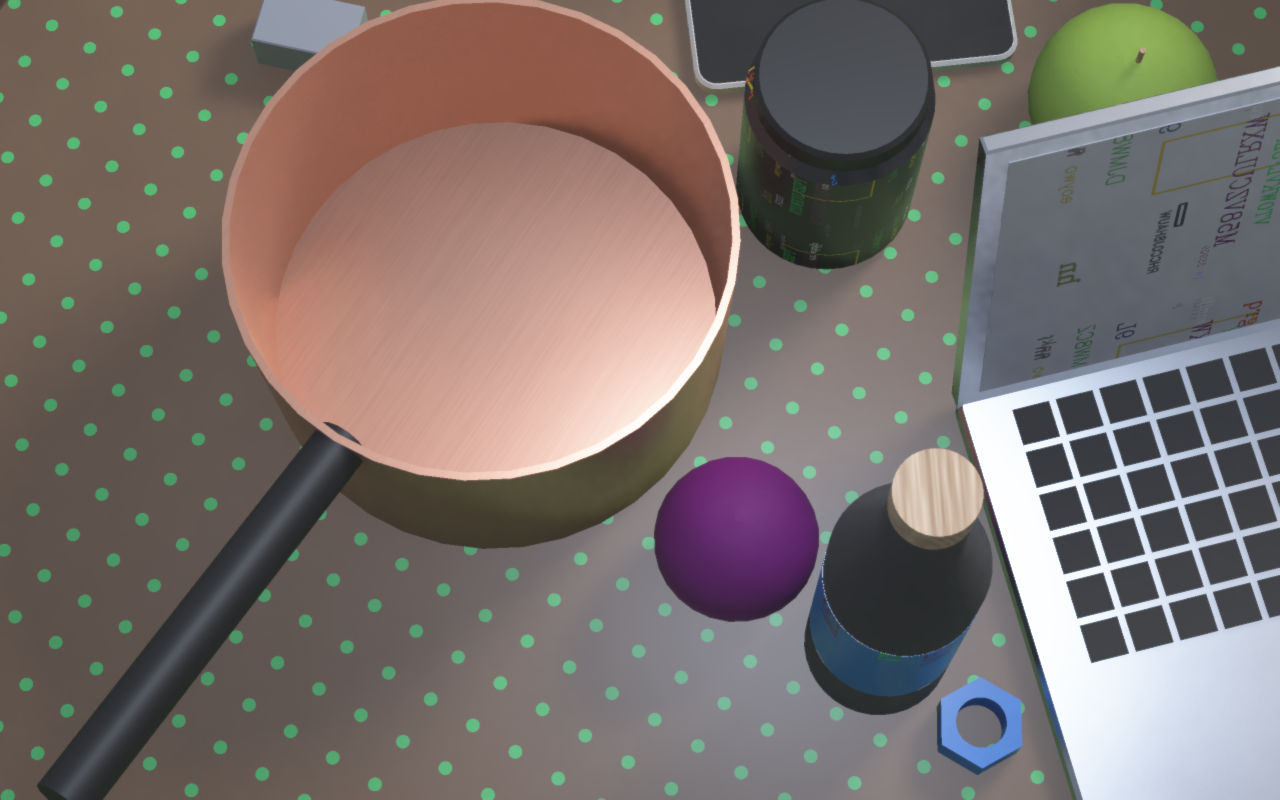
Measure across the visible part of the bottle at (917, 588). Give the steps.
Actual span ≈ 5.8 cm
Opposite edges: (829, 542), (974, 618)
Apparent span = √((974 − 829)² + (618 − 542)²) = 164 px
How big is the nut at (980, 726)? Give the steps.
Actual span ≈ 3.6 cm
Opposite edges: (939, 702), (1018, 749)
Apparent span = √((1018 − 939)² + (749 − 702)²) = 92 px
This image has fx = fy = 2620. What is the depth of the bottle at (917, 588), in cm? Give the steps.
Depth = focal length × actual span / apparent span = 2620 × 5.8 / 164 = 92.7 cm
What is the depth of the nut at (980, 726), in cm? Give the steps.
Depth = focal length × actual span / apparent span = 2620 × 3.6 / 92 = 102.5 cm
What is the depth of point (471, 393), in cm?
110.5
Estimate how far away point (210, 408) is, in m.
1.108
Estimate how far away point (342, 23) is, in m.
1.134
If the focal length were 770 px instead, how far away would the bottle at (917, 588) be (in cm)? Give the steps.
Depth = focal length × actual span / apparent span = 770 × 5.8 / 164 = 27.2 cm
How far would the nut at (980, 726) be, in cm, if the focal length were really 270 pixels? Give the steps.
Depth = focal length × actual span / apparent span = 270 × 3.6 / 92 = 10.6 cm
